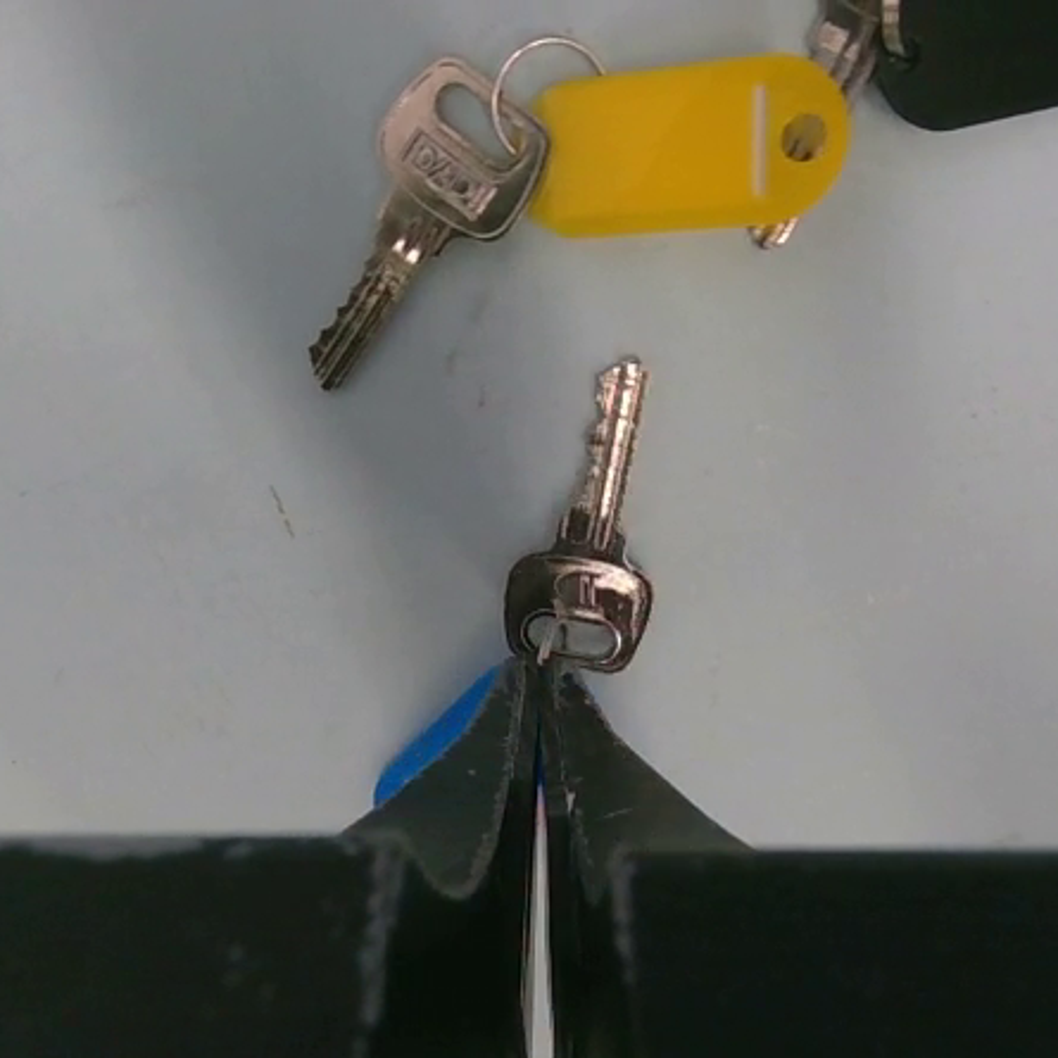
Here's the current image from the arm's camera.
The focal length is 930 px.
longest side of the yellow key at x=714, y=143 = 4.4 cm
breadth of the yellow key at x=714, y=143 = 2.2 cm
Euclidean distance the black key at x=983, y=60 to the yellow key at x=714, y=143 = 4.0 cm
